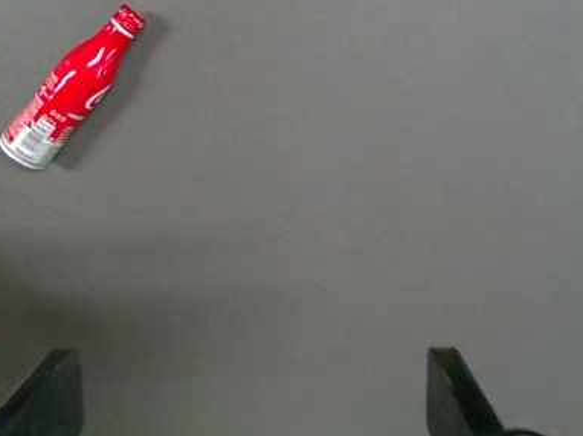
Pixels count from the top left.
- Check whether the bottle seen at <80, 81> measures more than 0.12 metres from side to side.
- no
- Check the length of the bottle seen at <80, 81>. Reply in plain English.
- At full length, the bottle seen at <80, 81> measures close to 0.191 metres.
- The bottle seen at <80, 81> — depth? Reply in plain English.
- Along the camera's viewing axis, the bottle seen at <80, 81> is 0.558 metres out.
